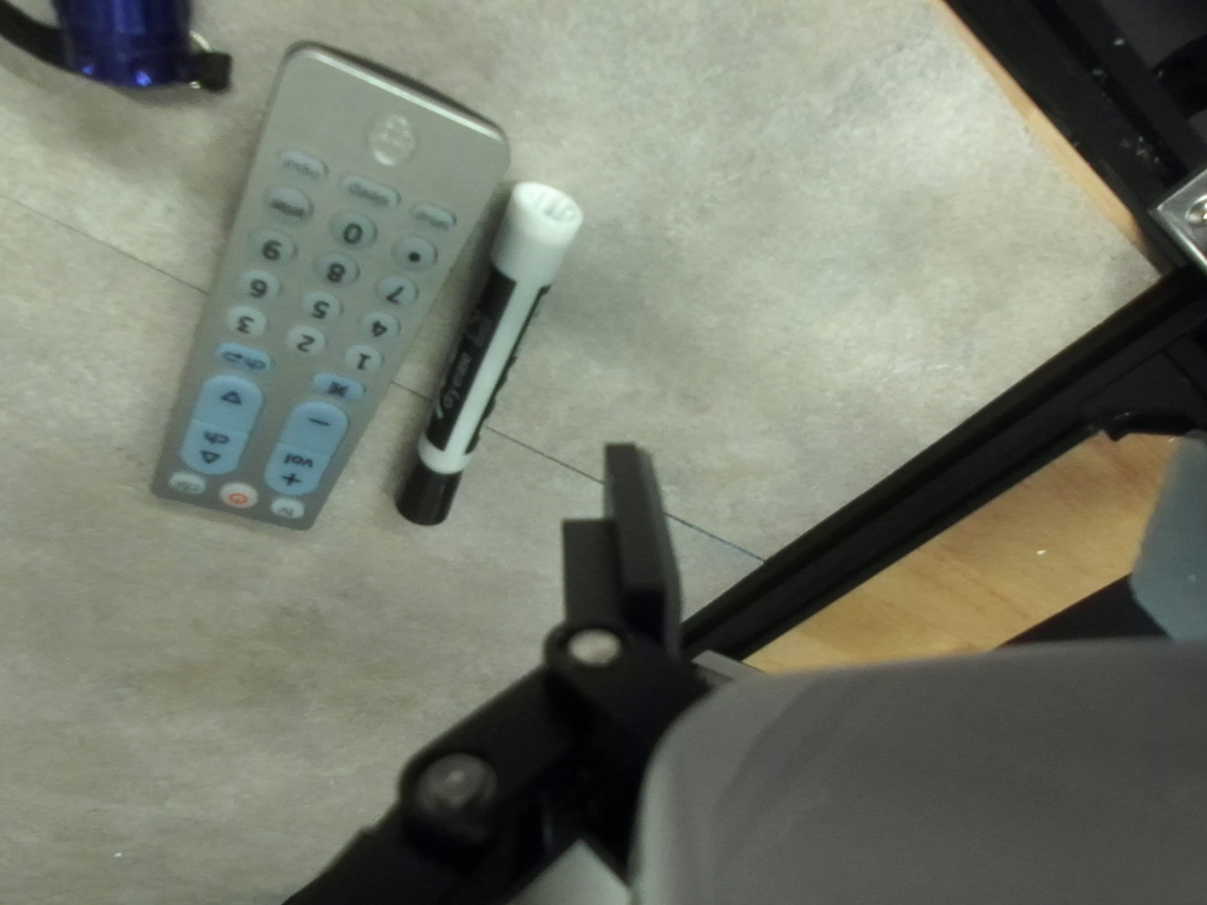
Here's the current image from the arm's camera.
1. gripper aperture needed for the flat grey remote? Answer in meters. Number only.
0.048
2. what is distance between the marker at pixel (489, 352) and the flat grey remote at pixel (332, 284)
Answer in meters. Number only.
0.047
